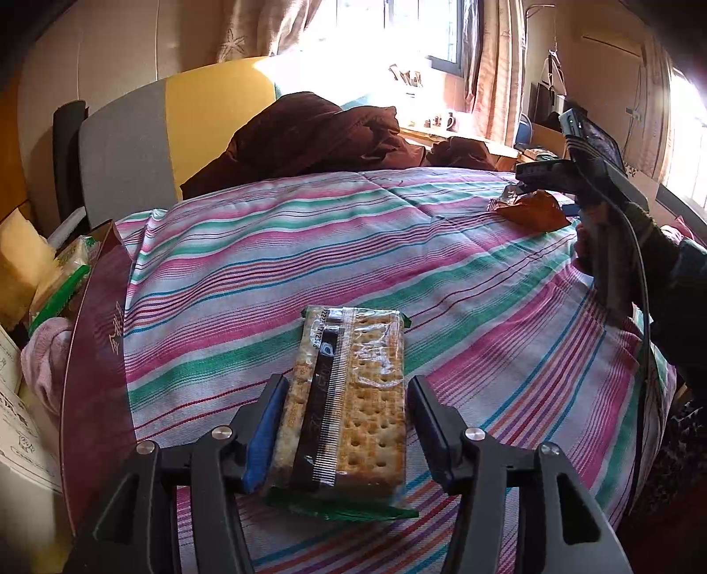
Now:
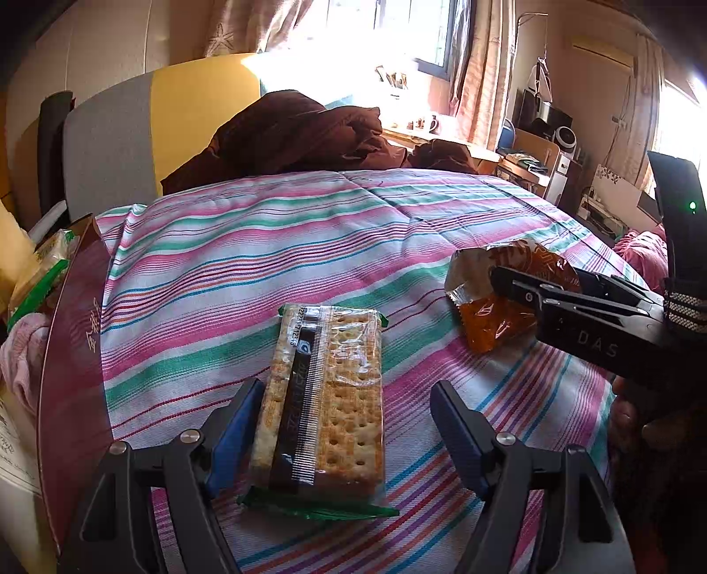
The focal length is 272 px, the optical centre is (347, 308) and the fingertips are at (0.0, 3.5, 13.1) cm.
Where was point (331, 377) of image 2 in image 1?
[353, 378]
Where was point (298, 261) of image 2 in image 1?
[320, 263]
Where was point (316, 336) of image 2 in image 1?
[339, 338]
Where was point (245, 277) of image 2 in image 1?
[268, 279]
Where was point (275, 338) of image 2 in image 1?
[298, 341]
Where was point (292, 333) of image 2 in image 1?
[315, 335]
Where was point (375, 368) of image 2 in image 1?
[398, 369]
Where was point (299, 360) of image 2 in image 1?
[322, 362]
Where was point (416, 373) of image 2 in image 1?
[438, 375]
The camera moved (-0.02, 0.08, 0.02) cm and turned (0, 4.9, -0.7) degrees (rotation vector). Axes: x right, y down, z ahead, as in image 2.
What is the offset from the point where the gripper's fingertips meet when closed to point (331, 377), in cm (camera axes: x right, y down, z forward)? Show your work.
Match in image 1: (353, 378)
Lens distortion: small
Corrected for the turn = (353, 378) rotated by (0, -4.9, 0.7) degrees = (329, 378)
Disparity in x = 329 - 331 = -2 px, too small to triangulate
Estimated depth ~ 10.8 cm
Right of the camera = (x - centre x) * depth / focal length = (331 - 347) * 10.8 / 272 = -0.6 cm
Down from the camera = (y - centre y) * depth / focal length = (377 - 308) * 10.8 / 272 = 2.7 cm
Offset = (right, down, depth) - fingertips = (-0.6, 2.7, 10.8) - (0.0, 3.5, 13.1) = (-0.6, -0.8, -2.3) cm
Between the fingers? maybe
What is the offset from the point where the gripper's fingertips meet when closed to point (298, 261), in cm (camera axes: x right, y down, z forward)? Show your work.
Match in image 1: (320, 263)
Lens distortion: small
Corrected for the turn = (320, 263) rotated by (0, -4.9, 0.7) degrees = (297, 262)
Disparity in x = 297 - 298 = -1 px, too small to triangulate
Estimated depth ~ 20.3 cm
Right of the camera = (x - centre x) * depth / focal length = (298 - 347) * 20.3 / 272 = -3.7 cm
Down from the camera = (y - centre y) * depth / focal length = (261 - 308) * 20.3 / 272 = -3.5 cm
Offset = (right, down, depth) - fingertips = (-3.7, -3.5, 20.3) - (0.0, 3.5, 13.1) = (-3.7, -7.0, 7.2) cm
Between the fingers? no
